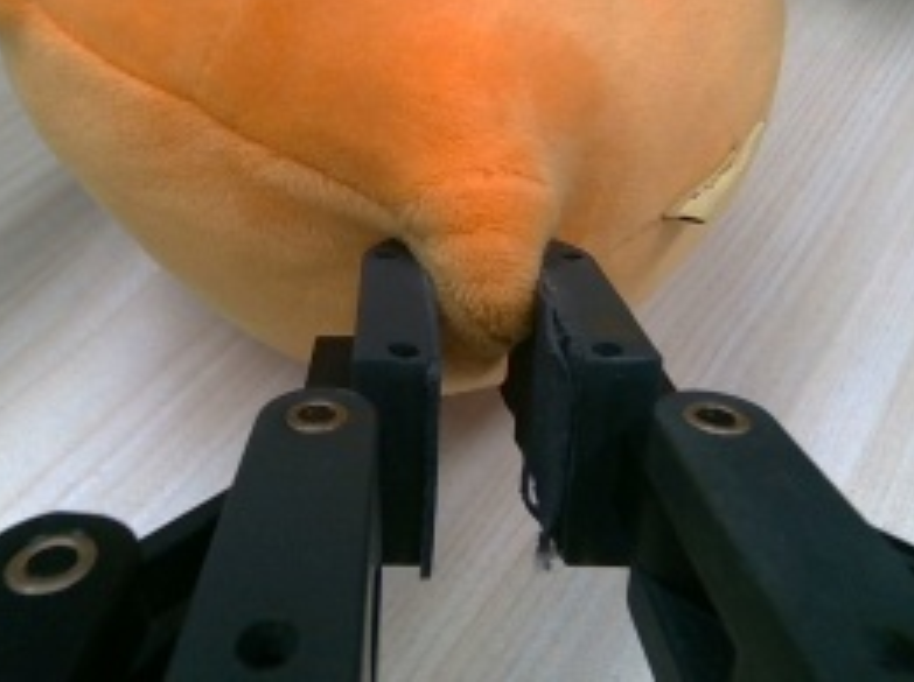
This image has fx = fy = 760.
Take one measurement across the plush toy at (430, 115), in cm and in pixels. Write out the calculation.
Physical size: about 11.8 cm
Edges: (33, 115), (761, 115)
Apparent size = 761 - 33 = 728 px
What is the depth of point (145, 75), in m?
0.115
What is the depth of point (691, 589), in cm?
6.9
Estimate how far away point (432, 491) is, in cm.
7.8
